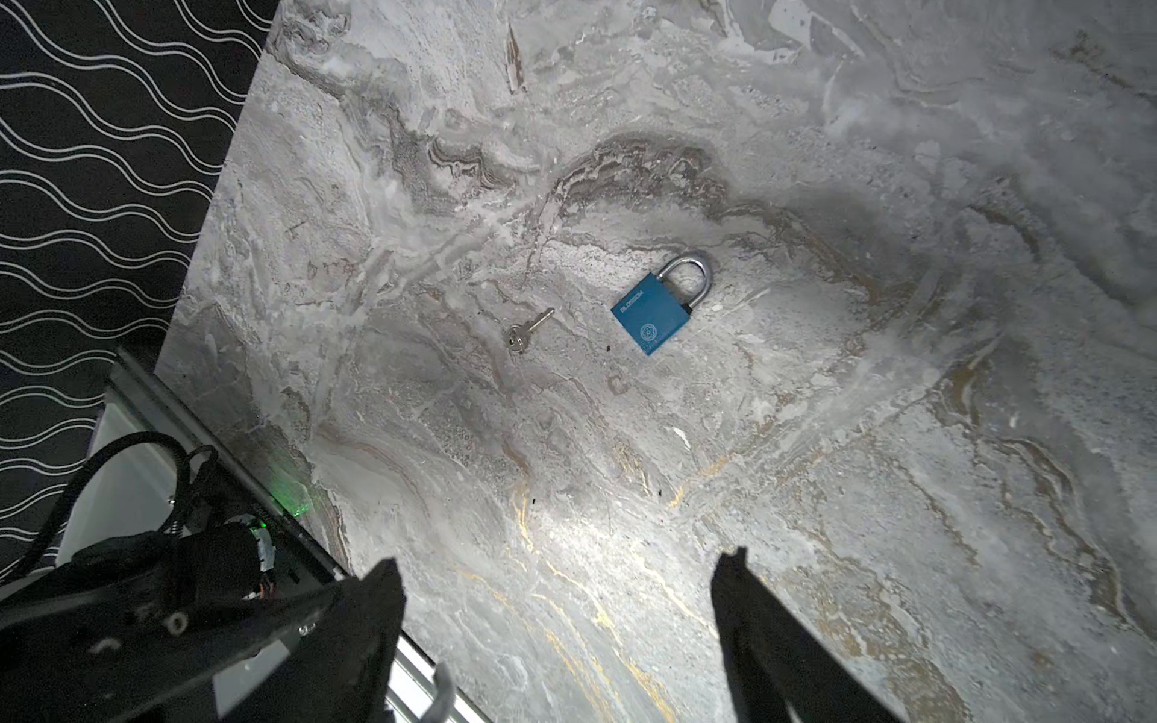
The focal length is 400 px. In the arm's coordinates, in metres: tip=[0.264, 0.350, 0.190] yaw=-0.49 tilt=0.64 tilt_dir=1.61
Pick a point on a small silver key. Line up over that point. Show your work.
Small silver key: at (520, 332)
Where the gripper would land: (652, 456)
Gap right in the picture ≈ -0.093 m
Gap up in the picture ≈ 0.079 m
Picture right, in the arm's axes = (cos(yaw), sin(yaw)) = (cos(-0.49), sin(-0.49)) = (0.882, -0.471)
Picture up, in the arm's axes = (-sin(yaw), cos(yaw)) = (0.471, 0.882)
Move = gap right × picture right + gap up × picture up = -0.093 × (0.882, -0.471) + 0.079 × (0.471, 0.882) = (-0.045, 0.113) m
Goal = tip + move = (0.264, 0.350) + (-0.045, 0.113) = (0.219, 0.463) m
Distance to move = √((-0.045)² + 0.113²) = 0.122 m
Lined up already (within 0.02 m)? 0.122 ≥ 0.02, so no
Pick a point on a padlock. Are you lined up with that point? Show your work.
Padlock: at (652, 314)
Where the gripper would land: (652, 456)
Gap right in the picture ≈ 0.004 m
Gap up in the picture ≈ 0.084 m
Picture right, in the arm's axes = (cos(yaw), sin(yaw)) = (cos(-0.49), sin(-0.49)) = (0.882, -0.471)
Picture up, in the arm's axes = (-sin(yaw), cos(yaw)) = (0.471, 0.882)
Move = gap right × picture right + gap up × picture up = 0.004 × (0.882, -0.471) + 0.084 × (0.471, 0.882) = (0.043, 0.072) m
Goal = tip + move = (0.264, 0.350) + (0.043, 0.072) = (0.307, 0.422) m
Distance to move = √(0.043² + 0.072²) = 0.084 m
Lined up (within 0.02 m)? 0.084 ≥ 0.02, so no
